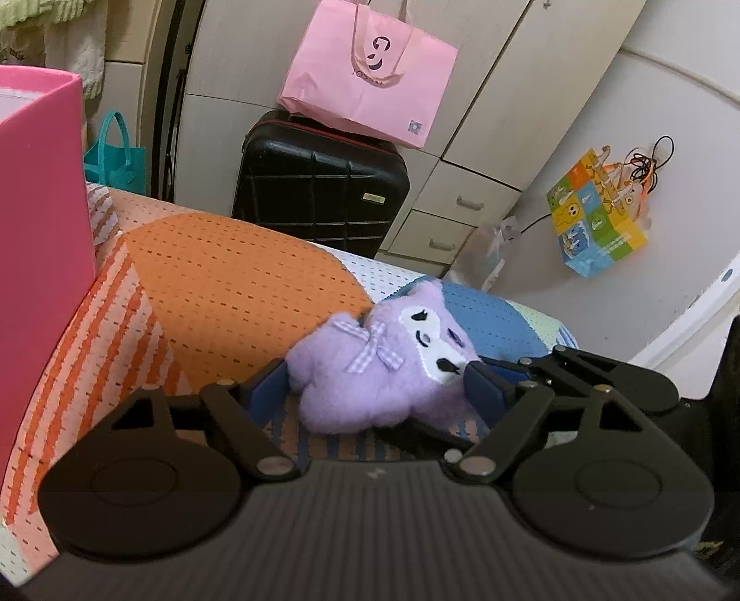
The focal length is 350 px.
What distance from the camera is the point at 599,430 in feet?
0.208

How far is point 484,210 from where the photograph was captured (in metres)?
1.077

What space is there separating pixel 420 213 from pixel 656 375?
37.22 inches

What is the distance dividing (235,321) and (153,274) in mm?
55

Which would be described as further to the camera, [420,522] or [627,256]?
[627,256]

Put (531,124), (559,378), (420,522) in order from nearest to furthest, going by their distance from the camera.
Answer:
(420,522)
(559,378)
(531,124)

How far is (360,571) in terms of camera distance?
3.6 centimetres

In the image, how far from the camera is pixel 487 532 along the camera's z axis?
4.2 cm

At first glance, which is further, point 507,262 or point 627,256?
point 507,262

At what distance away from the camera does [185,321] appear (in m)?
0.153

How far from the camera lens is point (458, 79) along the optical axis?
2.392ft

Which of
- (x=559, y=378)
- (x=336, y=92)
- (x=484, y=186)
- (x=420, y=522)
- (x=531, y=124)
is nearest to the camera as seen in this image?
(x=420, y=522)

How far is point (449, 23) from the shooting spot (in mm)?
613

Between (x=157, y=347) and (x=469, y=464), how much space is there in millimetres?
143

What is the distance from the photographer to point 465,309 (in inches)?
9.76

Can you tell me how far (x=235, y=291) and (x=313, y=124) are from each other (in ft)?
1.956

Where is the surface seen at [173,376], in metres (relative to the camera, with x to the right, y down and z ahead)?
(-0.090, 0.041, 0.132)

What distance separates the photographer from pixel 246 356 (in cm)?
15.6

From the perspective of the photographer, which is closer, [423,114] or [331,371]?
[331,371]

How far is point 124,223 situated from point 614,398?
0.250 metres

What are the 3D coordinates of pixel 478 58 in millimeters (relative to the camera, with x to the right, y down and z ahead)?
(256, -557, 685)

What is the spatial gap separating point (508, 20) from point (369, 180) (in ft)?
1.813

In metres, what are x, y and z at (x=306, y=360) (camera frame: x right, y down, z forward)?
(-0.028, 0.031, 0.140)
